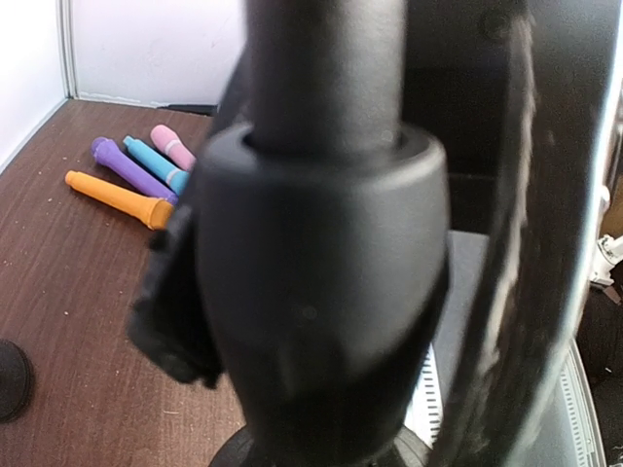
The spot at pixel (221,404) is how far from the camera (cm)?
I'd say 35.0 cm.

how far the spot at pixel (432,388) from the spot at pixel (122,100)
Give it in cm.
93.8 cm

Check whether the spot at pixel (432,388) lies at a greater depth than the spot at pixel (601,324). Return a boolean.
false

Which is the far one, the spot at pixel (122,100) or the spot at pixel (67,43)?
The spot at pixel (122,100) is the more distant one.

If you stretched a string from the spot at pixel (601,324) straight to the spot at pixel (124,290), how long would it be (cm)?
Around 114.0 cm.

